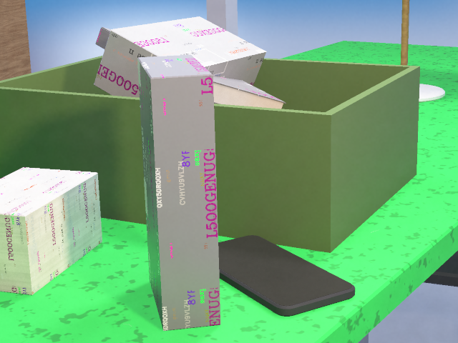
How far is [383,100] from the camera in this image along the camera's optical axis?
849mm

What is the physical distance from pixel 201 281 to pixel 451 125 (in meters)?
0.68

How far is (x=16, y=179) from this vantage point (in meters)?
0.77

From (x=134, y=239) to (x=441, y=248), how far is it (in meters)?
0.27

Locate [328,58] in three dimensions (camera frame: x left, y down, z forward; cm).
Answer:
(-19.9, -22.7, 179.7)

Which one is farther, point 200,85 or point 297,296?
point 297,296

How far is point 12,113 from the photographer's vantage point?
2.912 ft

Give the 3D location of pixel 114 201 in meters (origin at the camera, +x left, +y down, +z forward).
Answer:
(0.109, 0.029, 0.857)

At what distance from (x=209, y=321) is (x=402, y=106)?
37.8 cm

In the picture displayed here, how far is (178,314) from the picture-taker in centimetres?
62.4

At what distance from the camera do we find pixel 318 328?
0.62 metres

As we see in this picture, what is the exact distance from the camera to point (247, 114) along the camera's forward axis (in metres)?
0.77

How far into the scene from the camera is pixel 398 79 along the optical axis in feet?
2.91

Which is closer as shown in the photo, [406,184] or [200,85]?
[200,85]

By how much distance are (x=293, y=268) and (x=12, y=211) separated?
222 millimetres

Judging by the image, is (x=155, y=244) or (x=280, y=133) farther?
(x=280, y=133)

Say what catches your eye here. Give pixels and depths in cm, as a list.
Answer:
- box (46, 225): 70.5 cm

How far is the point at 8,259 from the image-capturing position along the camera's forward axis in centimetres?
68.9
